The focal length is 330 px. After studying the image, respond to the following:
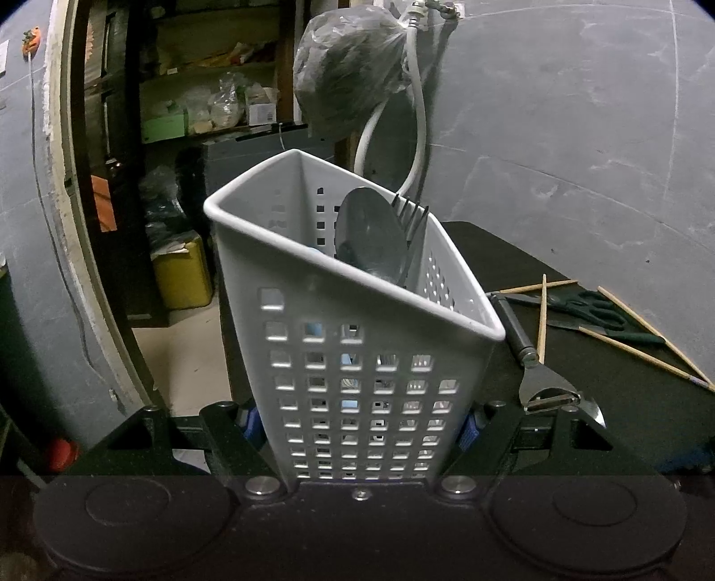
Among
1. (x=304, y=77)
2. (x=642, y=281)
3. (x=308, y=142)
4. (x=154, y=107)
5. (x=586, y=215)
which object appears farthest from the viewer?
(x=154, y=107)

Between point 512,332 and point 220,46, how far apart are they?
2028 millimetres

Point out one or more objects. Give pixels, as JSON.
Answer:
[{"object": "basket", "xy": [358, 358]}]

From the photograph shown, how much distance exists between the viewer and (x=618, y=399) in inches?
9.47

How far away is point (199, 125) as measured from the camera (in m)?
1.511

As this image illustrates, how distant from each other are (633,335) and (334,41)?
0.624 meters

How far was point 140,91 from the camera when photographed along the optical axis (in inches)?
49.56

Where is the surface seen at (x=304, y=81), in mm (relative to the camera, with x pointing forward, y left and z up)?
(515, 109, 426)

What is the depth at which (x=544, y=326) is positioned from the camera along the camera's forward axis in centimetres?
32.1

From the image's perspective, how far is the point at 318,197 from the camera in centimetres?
16.9

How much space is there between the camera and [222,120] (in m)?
1.564

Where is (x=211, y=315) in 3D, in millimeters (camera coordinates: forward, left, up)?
(1587, 770, -36)

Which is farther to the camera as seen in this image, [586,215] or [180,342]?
[180,342]

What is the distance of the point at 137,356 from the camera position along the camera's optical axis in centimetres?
87.2

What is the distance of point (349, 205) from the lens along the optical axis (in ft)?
0.541

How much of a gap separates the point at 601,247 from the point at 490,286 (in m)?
0.189

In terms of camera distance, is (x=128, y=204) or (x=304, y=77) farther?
(x=128, y=204)

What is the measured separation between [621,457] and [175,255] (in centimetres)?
169.6
